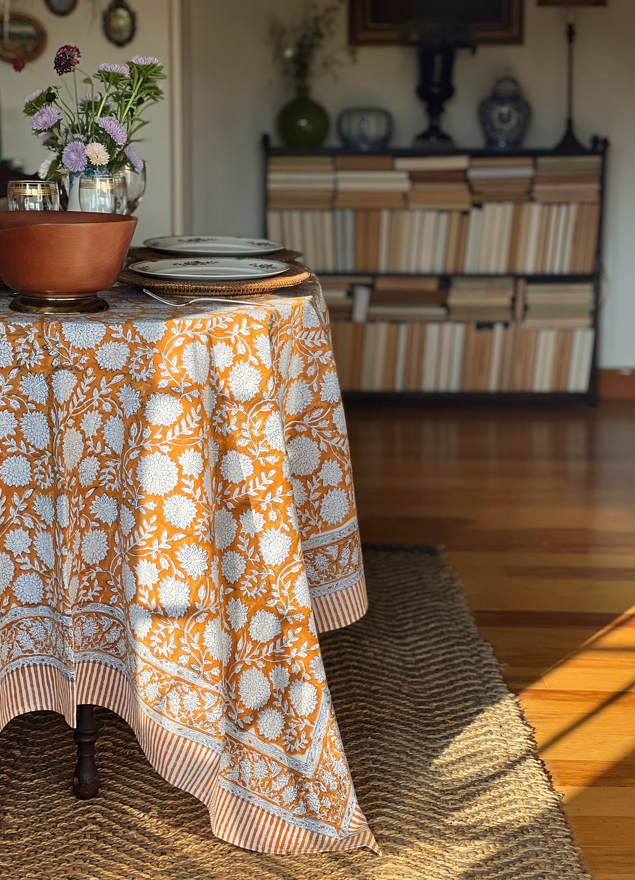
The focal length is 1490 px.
Question: I want to know how far the black metal bookshelf is from the camera.
Answer: 5.0 m

Question: Find the distance between the black metal urn and the camera.
Answer: 4.8 m

Question: Please estimate how far the white plate with floral rim near column 210, row 269 lies from the black metal bookshelf near column 529, row 277.
Answer: 2.6 m

Question: Judge whether the woven rattan charger near column 216, row 286 lies more than 4 m away from the camera.
Answer: Nope

Question: what depth is the green glass vase near column 303, row 122 at
Answer: 4.8 m

